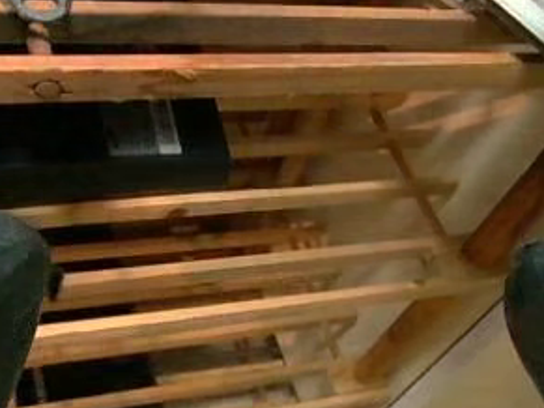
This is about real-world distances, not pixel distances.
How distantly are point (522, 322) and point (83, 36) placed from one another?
0.639 ft

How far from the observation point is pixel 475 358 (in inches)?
23.39

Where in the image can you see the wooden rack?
(129, 208)

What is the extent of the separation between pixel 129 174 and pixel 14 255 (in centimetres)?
31.2

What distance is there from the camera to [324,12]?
0.294 meters

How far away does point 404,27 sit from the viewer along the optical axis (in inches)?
12.15

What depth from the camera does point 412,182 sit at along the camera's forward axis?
495 mm

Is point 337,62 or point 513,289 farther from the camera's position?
point 337,62

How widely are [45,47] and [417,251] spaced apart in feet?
1.058

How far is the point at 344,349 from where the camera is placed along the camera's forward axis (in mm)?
693

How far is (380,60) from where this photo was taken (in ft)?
0.924

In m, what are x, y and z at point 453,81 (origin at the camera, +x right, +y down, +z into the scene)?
(0.071, -0.048, 0.300)

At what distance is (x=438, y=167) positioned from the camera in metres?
0.503

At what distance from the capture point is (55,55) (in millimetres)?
252

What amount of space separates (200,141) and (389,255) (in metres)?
0.162

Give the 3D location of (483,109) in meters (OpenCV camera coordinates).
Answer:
(0.127, -0.057, 0.462)

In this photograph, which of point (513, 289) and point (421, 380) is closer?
point (513, 289)

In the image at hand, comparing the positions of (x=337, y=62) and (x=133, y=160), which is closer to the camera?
(x=337, y=62)
